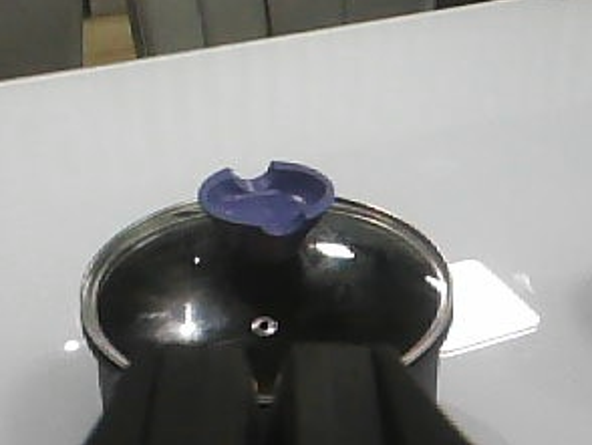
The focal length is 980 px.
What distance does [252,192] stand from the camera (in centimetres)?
44.6

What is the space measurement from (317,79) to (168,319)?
1.720ft

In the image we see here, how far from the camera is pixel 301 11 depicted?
4.874ft

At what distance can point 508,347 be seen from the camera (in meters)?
0.559

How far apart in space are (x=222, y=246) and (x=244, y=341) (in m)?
0.073

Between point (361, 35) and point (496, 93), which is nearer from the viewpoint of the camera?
point (496, 93)

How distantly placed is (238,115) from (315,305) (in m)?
0.444

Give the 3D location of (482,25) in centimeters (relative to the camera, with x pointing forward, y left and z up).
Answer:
(105.3, -19.9, 21.1)

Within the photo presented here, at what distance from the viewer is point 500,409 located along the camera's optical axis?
0.515 metres

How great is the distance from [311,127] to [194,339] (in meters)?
0.433

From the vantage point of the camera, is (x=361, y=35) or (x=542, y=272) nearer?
(x=542, y=272)

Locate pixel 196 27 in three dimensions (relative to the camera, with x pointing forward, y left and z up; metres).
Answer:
(1.396, 0.142, 0.279)

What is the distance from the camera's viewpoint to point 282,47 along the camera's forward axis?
3.276 ft

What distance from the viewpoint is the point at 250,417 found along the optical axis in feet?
0.339

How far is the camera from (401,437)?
95 mm

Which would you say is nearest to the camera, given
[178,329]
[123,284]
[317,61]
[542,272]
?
[178,329]

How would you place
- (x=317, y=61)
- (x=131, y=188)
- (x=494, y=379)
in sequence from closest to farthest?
1. (x=494, y=379)
2. (x=131, y=188)
3. (x=317, y=61)

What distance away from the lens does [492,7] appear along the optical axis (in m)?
1.109

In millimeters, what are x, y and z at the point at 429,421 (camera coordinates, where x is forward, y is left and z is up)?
(98, -13, -19)

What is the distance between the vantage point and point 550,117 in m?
0.837

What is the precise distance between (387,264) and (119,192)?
1.052ft

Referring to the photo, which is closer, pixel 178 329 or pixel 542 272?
pixel 178 329
